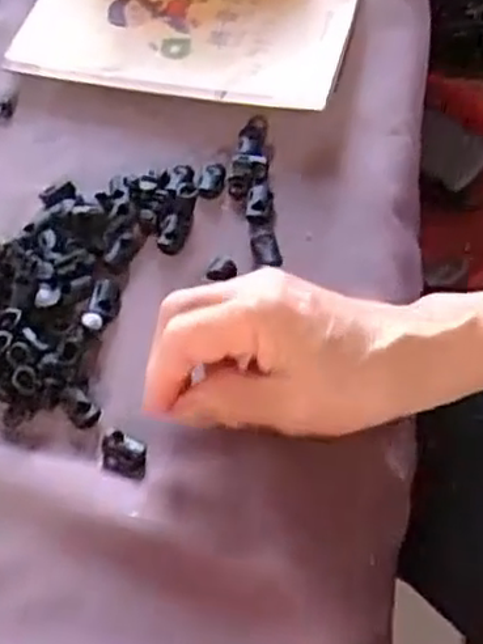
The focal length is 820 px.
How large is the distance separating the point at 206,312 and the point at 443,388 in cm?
10.1

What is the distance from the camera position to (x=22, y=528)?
1.229 ft

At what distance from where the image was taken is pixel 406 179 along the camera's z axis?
1.526 feet

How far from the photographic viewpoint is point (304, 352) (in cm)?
34.3

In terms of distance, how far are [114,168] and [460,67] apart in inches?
17.72

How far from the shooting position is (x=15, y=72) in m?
0.493

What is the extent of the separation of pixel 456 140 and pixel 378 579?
0.424m

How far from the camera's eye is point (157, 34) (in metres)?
0.498

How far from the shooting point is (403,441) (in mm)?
393

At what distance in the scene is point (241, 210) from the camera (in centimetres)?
45.1

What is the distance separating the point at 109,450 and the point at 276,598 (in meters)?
0.094

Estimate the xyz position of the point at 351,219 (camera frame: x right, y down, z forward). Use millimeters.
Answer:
(60, -57, 453)

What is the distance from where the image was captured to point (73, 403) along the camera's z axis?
40.3cm

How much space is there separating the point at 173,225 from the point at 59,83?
13.0 cm

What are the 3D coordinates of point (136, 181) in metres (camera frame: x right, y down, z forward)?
(-0.059, -0.079, 0.452)

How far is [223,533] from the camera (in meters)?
0.368

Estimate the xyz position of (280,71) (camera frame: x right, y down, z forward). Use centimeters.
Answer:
(2.4, -15.0, 47.9)

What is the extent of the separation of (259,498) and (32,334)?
0.438ft
